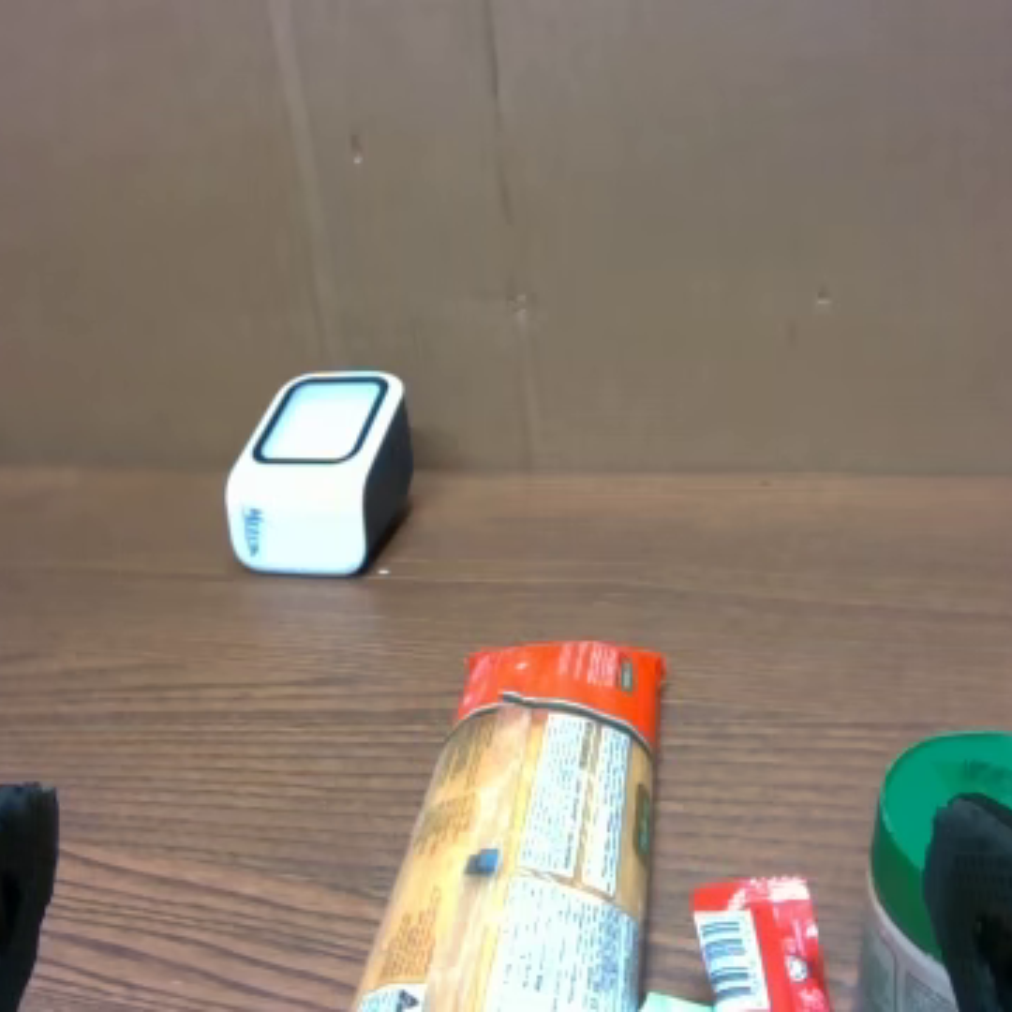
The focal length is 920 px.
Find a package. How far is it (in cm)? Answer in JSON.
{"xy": [518, 895], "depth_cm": 27.4}
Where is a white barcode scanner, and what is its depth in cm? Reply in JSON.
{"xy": [319, 479], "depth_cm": 52.5}
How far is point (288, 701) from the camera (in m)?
0.434
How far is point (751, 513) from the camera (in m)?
0.560
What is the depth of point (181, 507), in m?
0.663
